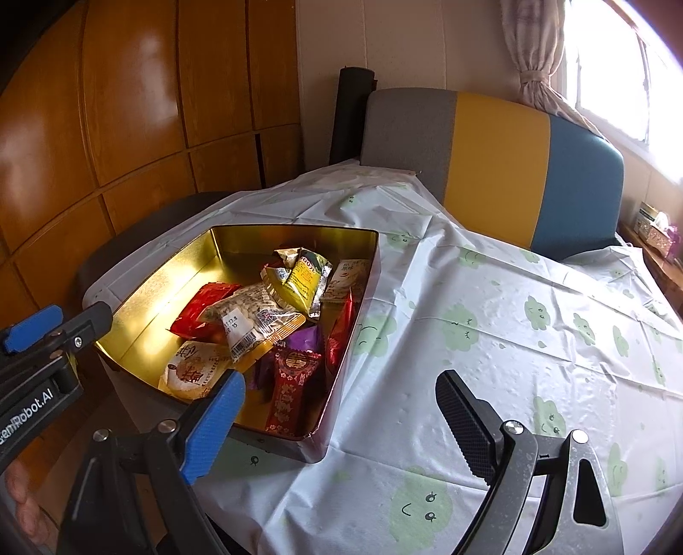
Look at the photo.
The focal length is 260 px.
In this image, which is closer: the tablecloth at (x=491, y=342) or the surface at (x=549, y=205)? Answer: tablecloth at (x=491, y=342)
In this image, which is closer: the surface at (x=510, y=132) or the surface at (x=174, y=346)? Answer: surface at (x=174, y=346)
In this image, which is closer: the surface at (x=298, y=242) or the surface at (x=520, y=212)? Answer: surface at (x=298, y=242)
